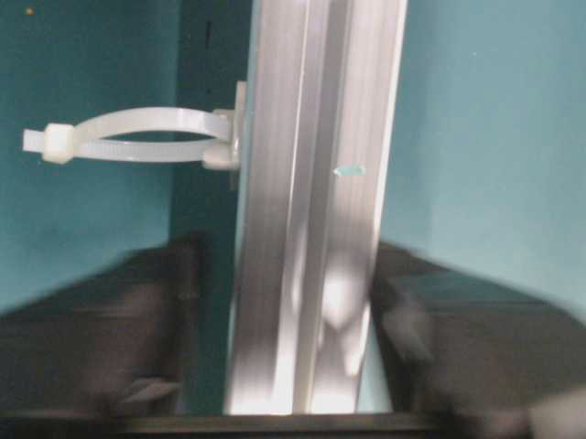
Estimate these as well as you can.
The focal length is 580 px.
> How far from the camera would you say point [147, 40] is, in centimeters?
About 17.0 cm.
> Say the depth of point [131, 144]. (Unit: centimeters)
About 15.4 cm.
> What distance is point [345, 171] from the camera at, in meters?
About 0.129 m.
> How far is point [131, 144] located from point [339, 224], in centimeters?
About 6.0 cm.
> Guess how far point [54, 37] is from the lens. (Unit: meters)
About 0.169 m.
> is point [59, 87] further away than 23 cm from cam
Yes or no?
No.
